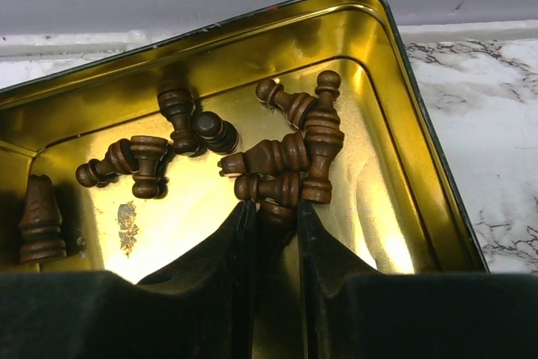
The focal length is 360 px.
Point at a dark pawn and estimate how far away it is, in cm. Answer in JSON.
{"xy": [214, 129], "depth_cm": 14.1}
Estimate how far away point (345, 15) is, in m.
0.133
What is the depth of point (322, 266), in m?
0.080
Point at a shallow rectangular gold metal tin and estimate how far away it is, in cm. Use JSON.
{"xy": [31, 129], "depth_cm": 15.3}
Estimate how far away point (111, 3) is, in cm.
17.4
